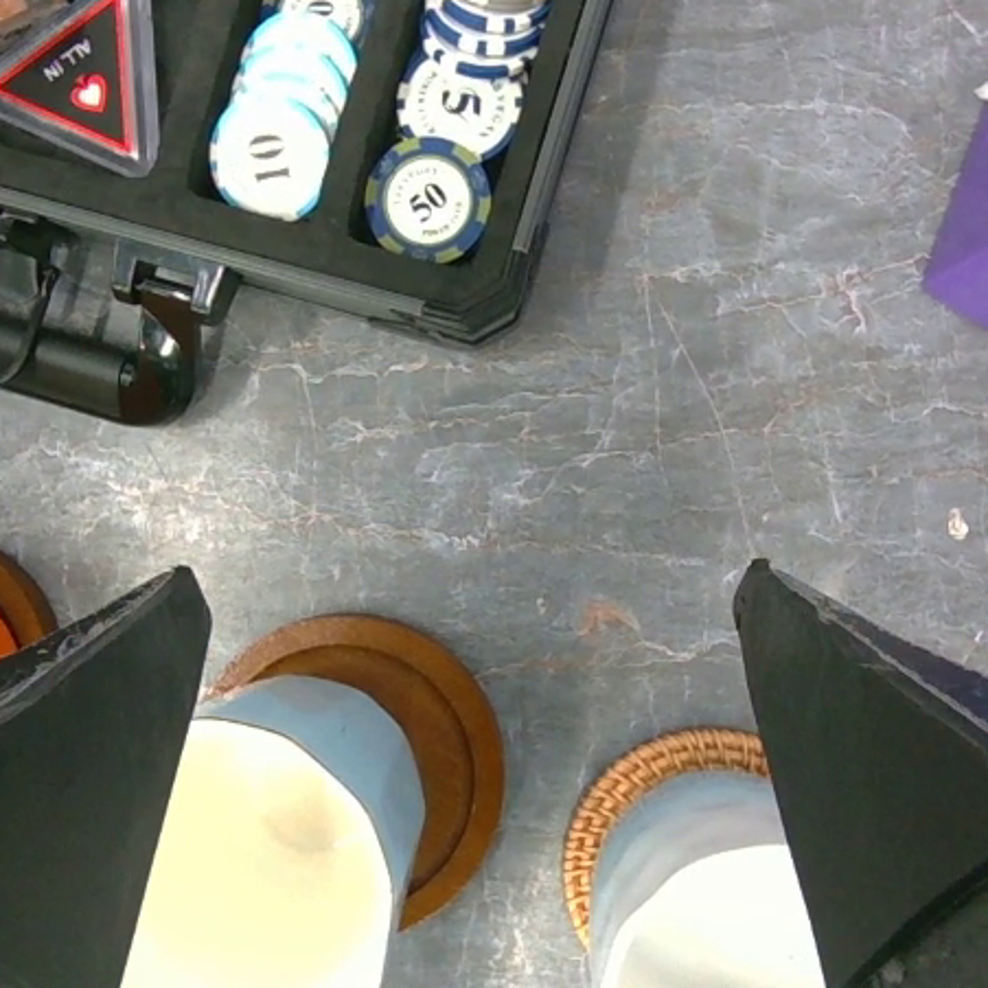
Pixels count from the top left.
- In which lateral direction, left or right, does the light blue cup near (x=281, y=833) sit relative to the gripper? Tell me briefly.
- Confirmed: left.
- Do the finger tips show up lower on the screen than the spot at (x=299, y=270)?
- Yes.
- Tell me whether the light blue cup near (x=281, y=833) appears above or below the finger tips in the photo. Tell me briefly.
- In the photo, the light blue cup near (x=281, y=833) is below the finger tips.
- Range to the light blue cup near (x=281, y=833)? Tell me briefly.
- Roughly 21.7cm from the viewpoint.
